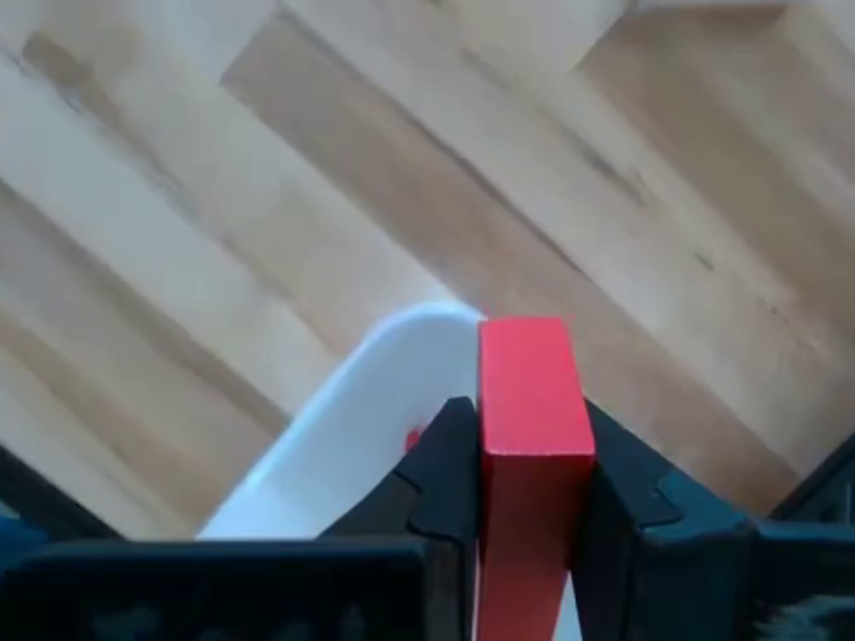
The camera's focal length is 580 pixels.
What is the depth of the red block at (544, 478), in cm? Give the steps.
Real size ≈ 1.5 cm
Edges: (480, 478), (591, 479)
Size in the image = sqrt((591 - 480)^2 + (479 - 478)^2) = 111 px
Depth = focal length * real size / size in the image = 580 * 1.5 / 111 = 7.8 cm
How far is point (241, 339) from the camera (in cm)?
24.8
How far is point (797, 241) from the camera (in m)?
0.249
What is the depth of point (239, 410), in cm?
25.3
